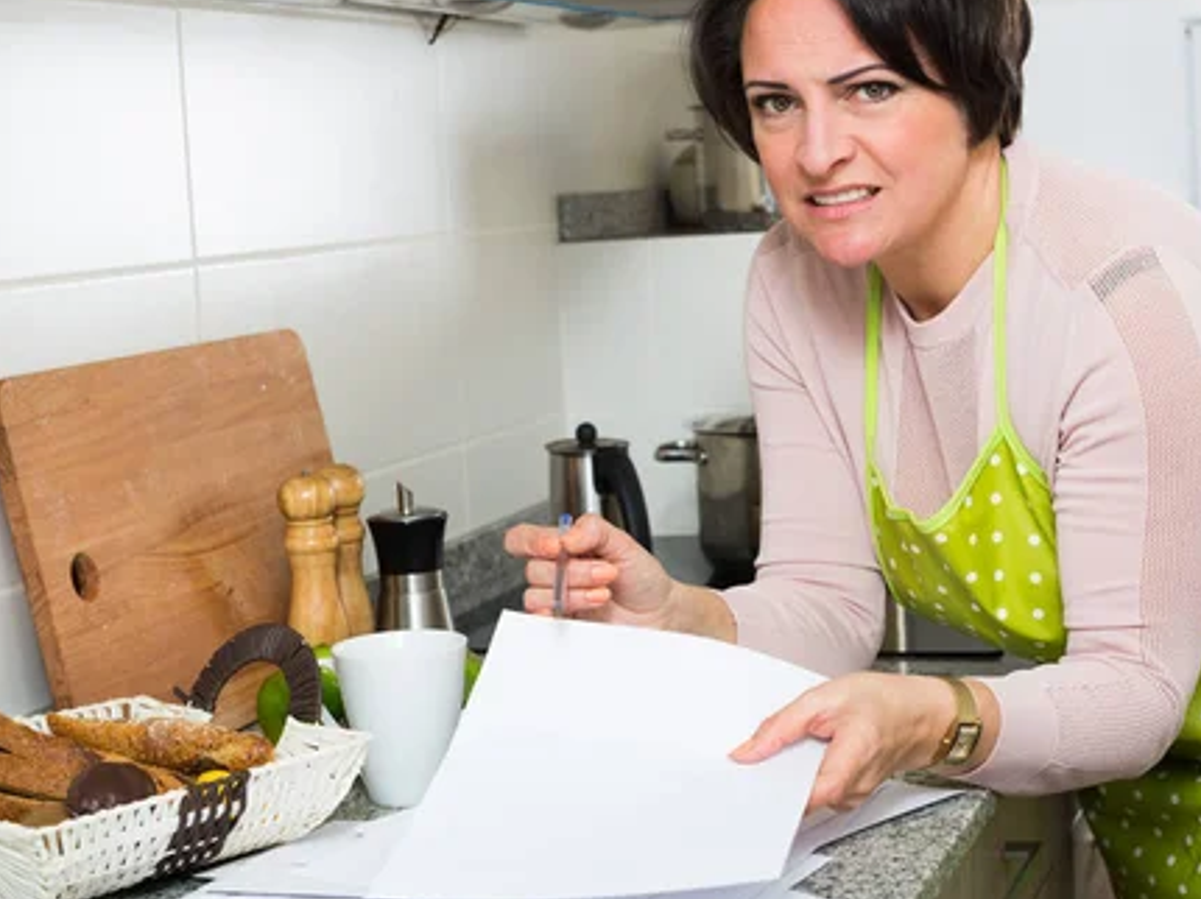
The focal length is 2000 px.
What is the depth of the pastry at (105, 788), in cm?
124.1
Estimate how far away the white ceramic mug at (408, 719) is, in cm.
145.1
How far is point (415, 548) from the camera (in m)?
1.79
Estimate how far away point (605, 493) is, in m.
2.15
